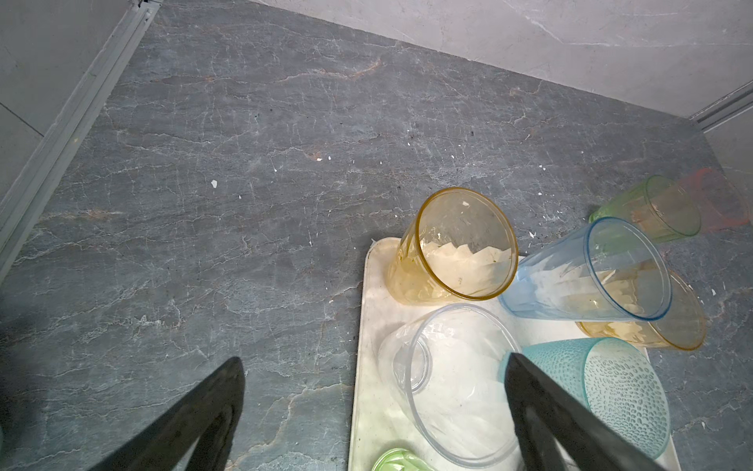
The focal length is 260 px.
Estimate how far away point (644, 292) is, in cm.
23.0
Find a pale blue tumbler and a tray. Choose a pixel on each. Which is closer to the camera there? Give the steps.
Pale blue tumbler: at (584, 263), depth ≈ 21.7 cm
Tray: at (382, 429), depth ≈ 26.2 cm
Compare the depths: 21.7 < 26.2
Answer: pale blue tumbler
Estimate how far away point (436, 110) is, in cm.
44.2
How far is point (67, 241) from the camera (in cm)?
26.7
